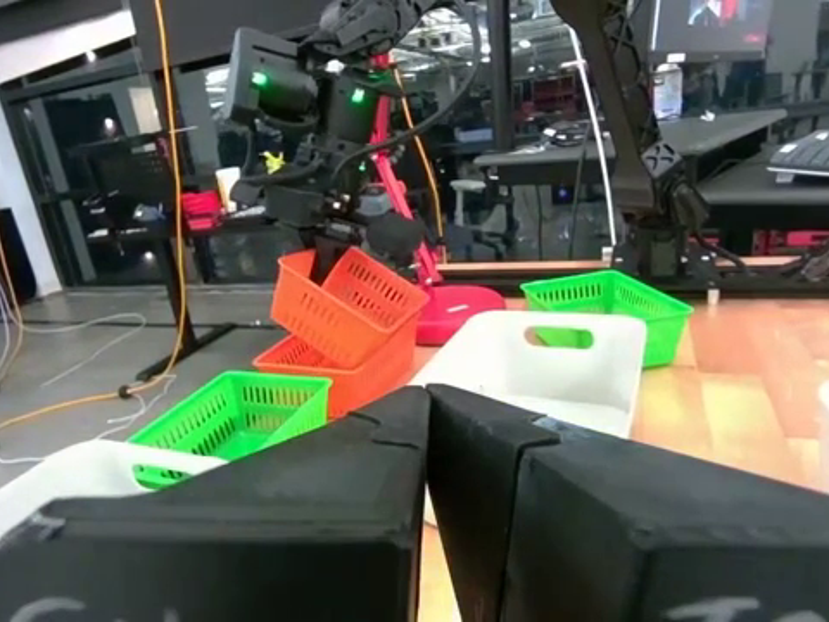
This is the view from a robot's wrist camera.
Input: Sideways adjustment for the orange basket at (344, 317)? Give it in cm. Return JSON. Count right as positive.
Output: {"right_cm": -3.7}
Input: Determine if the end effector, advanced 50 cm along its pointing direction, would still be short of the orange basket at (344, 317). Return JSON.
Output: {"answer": false}
